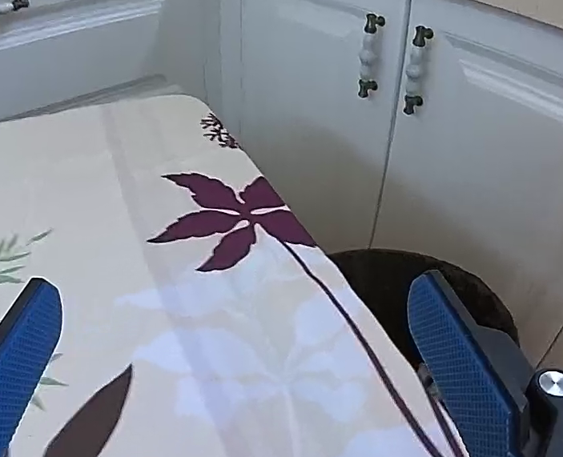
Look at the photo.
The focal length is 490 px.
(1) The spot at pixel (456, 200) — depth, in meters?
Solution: 0.636 m
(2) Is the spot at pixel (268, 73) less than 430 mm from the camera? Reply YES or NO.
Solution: NO
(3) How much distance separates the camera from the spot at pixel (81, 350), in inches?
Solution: 9.7 in
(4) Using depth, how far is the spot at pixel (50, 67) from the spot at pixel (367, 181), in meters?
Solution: 0.525 m
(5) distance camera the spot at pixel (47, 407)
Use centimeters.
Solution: 21.6 cm
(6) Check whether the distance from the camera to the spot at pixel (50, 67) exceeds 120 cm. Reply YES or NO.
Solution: NO
